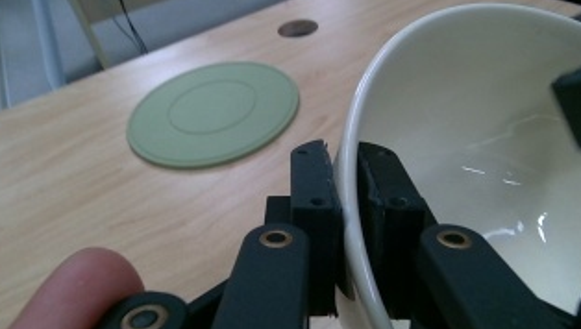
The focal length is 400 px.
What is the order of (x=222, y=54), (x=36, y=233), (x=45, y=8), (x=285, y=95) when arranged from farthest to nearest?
(x=45, y=8)
(x=222, y=54)
(x=285, y=95)
(x=36, y=233)

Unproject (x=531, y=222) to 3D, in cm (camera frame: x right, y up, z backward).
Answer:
(10.1, -2.4, -16.5)

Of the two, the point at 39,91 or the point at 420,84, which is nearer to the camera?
the point at 420,84

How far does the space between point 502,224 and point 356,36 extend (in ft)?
1.080

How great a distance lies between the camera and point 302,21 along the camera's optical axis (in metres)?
0.496

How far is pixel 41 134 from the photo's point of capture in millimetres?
391

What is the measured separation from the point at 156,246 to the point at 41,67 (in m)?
2.070

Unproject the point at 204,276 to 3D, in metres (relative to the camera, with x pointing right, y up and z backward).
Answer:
(-0.053, -0.069, -0.251)

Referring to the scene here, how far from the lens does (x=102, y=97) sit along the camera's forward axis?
42.5 cm

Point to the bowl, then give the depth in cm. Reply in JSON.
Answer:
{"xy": [507, 154], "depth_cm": 16.5}

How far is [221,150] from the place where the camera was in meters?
0.329

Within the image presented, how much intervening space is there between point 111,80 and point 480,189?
0.410m

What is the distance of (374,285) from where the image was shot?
7.4cm

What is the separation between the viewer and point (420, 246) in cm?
7.0

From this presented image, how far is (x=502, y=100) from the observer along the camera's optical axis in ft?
0.513

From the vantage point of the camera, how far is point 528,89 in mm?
149

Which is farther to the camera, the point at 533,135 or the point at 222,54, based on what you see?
the point at 222,54

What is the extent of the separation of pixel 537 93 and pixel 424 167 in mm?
51
